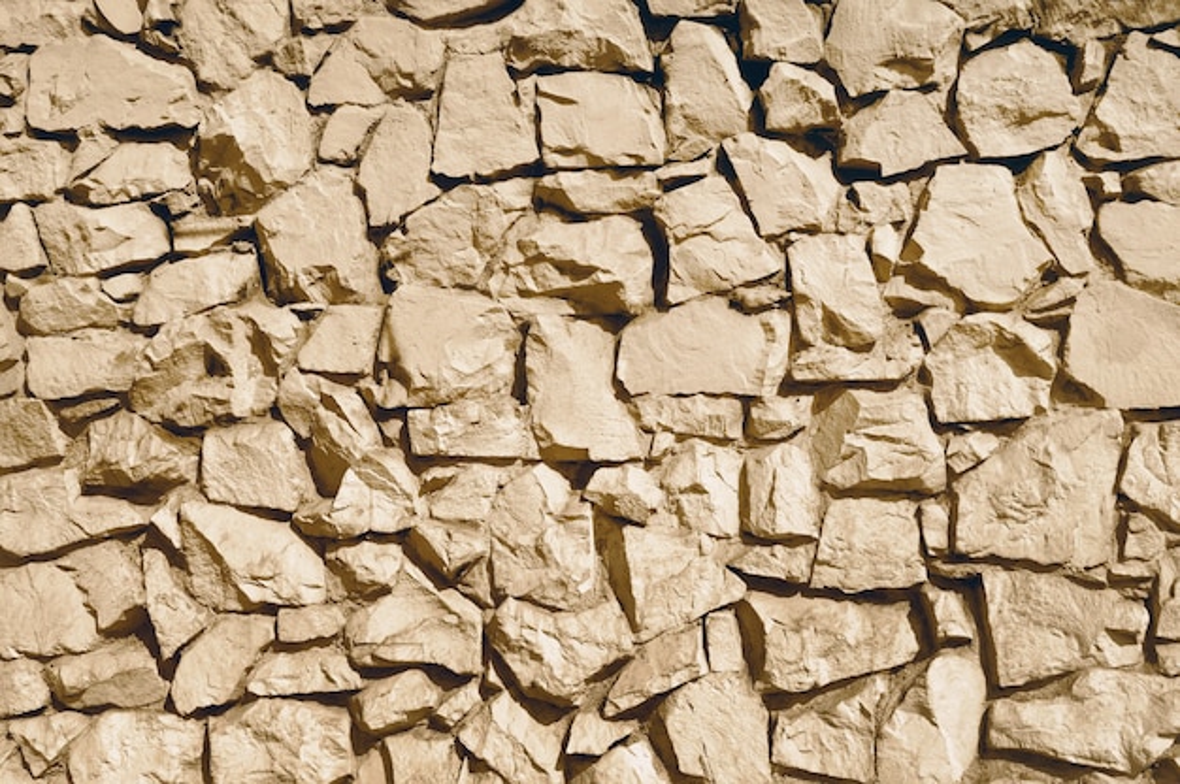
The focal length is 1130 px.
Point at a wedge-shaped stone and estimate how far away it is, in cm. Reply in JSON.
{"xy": [824, 639], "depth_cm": 194.8}
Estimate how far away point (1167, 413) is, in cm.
199.2
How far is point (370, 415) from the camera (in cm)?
198.1
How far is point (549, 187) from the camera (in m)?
1.978
